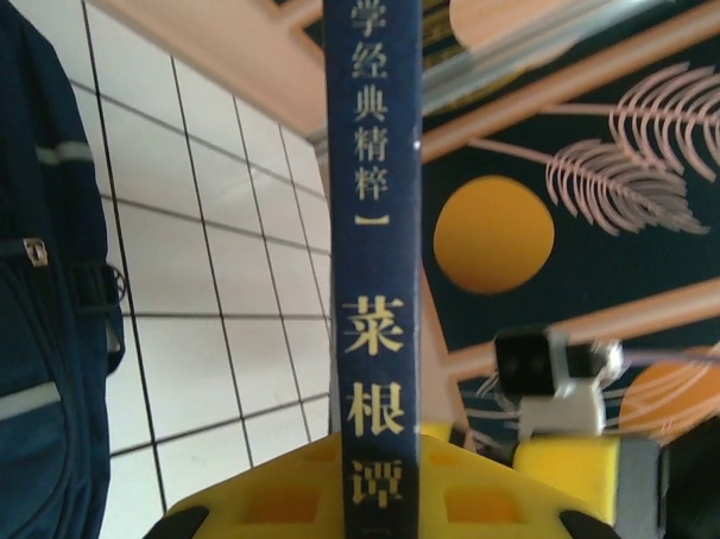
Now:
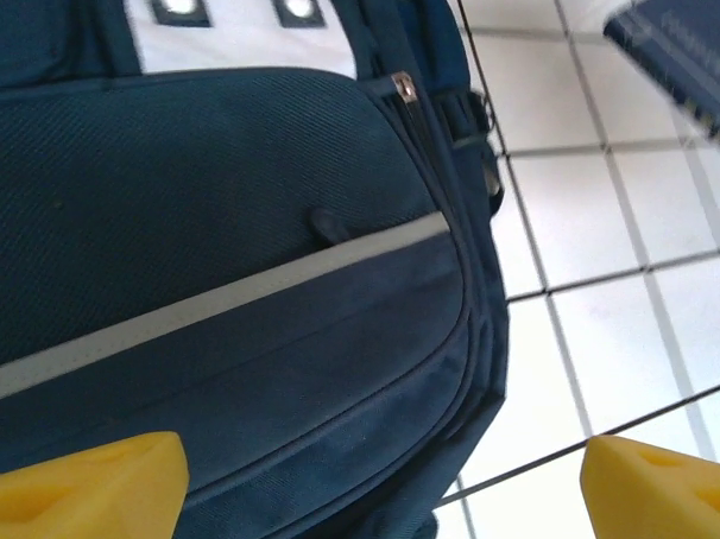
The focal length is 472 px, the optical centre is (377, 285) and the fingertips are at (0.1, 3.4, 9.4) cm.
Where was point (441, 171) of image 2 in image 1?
[62, 336]
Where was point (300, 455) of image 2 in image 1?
out of view
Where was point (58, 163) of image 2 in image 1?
out of view
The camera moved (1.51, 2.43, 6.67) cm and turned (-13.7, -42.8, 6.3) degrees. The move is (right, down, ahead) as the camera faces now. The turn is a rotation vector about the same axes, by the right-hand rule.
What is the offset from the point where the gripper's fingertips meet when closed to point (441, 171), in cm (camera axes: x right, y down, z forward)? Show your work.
Same point in image 1: (62, 336)
Lens distortion: small
With the camera's turn undone = (62, 336) rotated by (13.7, 42.8, -6.3) degrees = (453, 229)
Parallax in y = 229 - 171 = 58 px
Pixels from centre = 229 - 285 = -56 px
Depth = (focal length * move down - pixels from centre * move ahead) / parallax = (472 * 2.43 - (-56) * 6.67) / 58 = (1146.96 - (-373.52)) / 58 = 1520.48 / 58 = 26.2 cm
Right of the camera = (x - centre x) * depth / focal length = (441 - 377) * 26.2 / 472 = 3.6 cm
Down from the camera = (y - centre y) * depth / focal length = (171 - 285) * 26.2 / 472 = -6.3 cm
From the fingertips = (right, down, depth) - fingertips = (3.6, -6.3, 26.2) - (0.1, 3.4, 9.4) = (3.5, -9.7, 16.8) cm
Between the fingers? no
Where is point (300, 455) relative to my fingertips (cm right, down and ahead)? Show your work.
Same point in image 1: out of view, so can't triangulate
Depth ~ 18.2 cm
Right of the camera = (x - centre x) * depth / focal length = (300 - 377) * 18.2 / 472 = -3.0 cm
Down from the camera = (y - centre y) * depth / focal length = (455 - 285) * 18.2 / 472 = 6.6 cm
From the fingertips = (right, down, depth) - fingertips = (-3.0, 6.6, 18.2) - (0.1, 3.4, 9.4) = (-3.1, 3.2, 8.8) cm
Between the fingers? no
